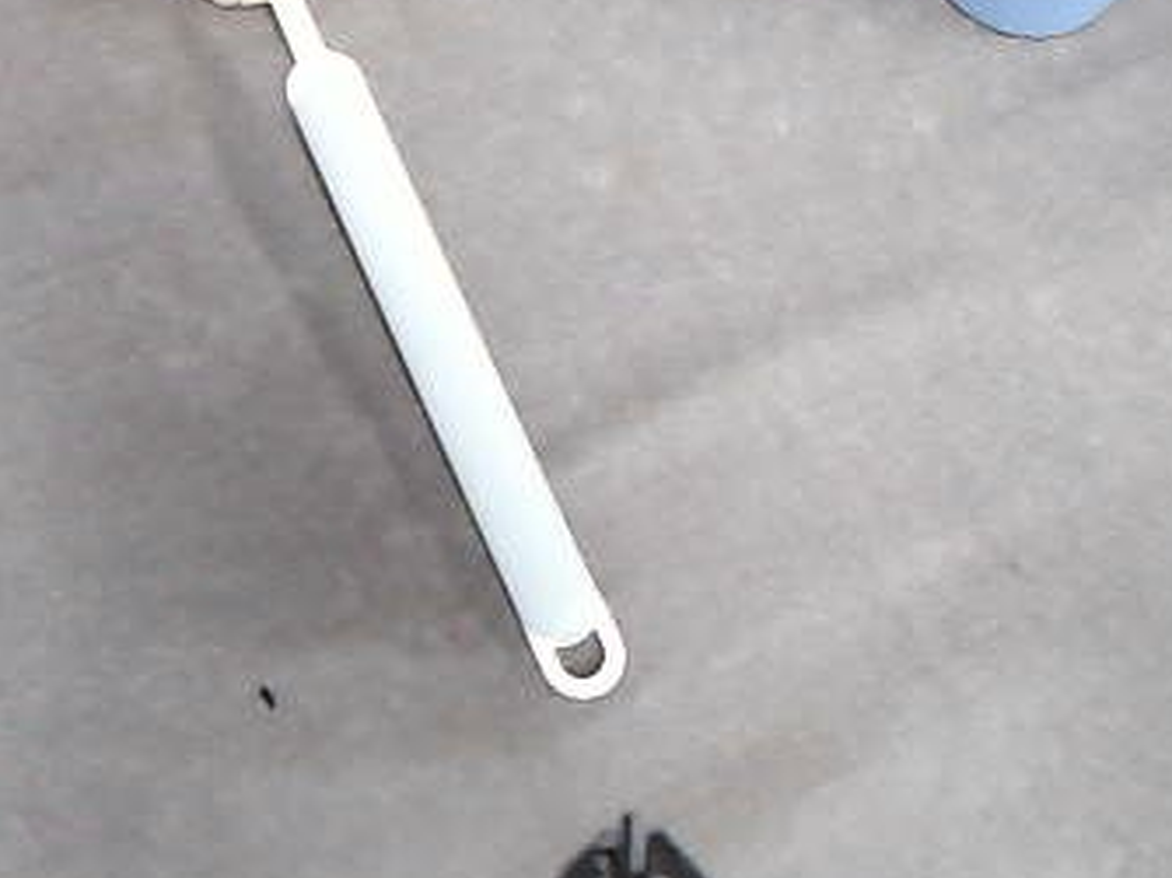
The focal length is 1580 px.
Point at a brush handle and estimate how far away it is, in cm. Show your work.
Position in the image: (561, 613)
Edge pixels: (308, 46), (599, 694)
Size in pixels = √((599 - 308)² + (694 - 46)²) = 710 px
Real size ≈ 17.0 cm
Distance from the camera = focal length · real size / size in pixels = 1580 · 17.0 / 710 = 37.8 cm
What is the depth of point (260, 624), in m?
0.354
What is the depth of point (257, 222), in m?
0.389
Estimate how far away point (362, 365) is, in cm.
37.9
